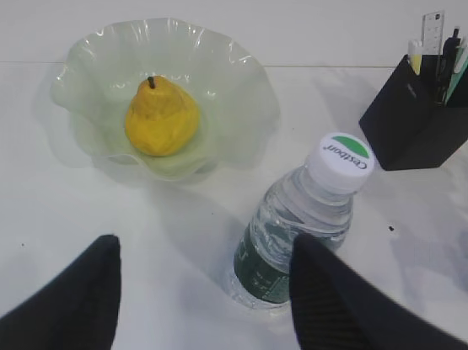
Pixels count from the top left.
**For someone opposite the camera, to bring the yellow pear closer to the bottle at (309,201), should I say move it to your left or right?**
left

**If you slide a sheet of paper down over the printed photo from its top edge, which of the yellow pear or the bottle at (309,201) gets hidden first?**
the yellow pear

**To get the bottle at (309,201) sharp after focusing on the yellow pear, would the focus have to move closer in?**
yes

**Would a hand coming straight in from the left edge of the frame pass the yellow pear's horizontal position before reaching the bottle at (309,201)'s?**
yes

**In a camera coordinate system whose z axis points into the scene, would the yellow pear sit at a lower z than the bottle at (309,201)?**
no

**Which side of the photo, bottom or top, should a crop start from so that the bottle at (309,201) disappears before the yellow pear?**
bottom

